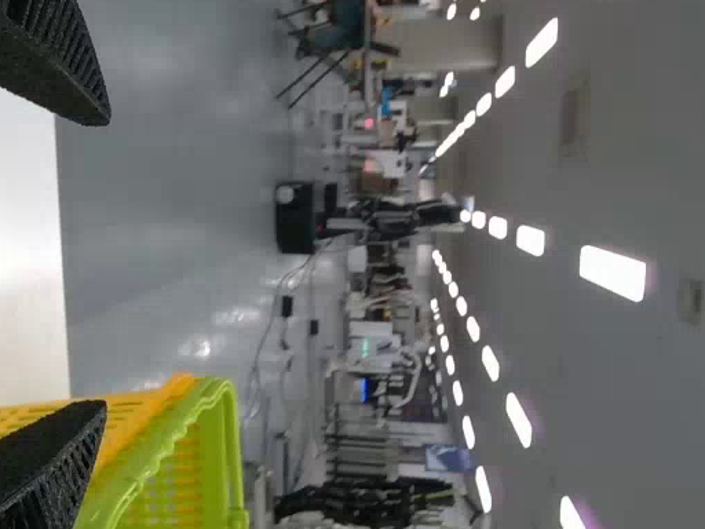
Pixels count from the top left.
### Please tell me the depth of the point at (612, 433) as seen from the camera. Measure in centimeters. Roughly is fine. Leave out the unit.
427

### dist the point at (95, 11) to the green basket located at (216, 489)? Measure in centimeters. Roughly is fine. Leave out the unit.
190

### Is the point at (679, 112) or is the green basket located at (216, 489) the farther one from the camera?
point at (679, 112)

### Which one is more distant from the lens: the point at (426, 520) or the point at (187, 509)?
point at (426, 520)

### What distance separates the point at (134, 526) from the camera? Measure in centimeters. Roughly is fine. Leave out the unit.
44

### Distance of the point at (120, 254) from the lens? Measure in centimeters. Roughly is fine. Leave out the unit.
201

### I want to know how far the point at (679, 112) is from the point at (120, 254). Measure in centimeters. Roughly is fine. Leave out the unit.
333

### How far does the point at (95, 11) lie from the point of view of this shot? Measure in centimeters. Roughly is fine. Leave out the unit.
181

